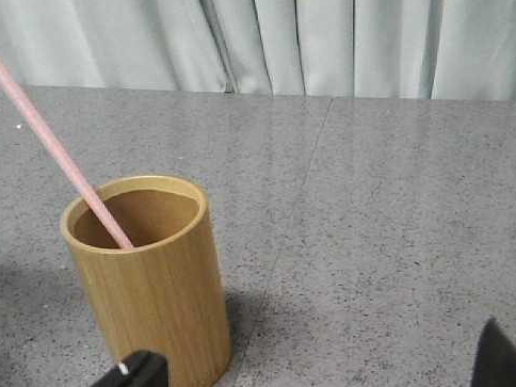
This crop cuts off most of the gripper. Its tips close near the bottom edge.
Q: Which one's nearer to the gripper jaws — the tan bamboo cup or the pale pink chopstick?
A: the tan bamboo cup
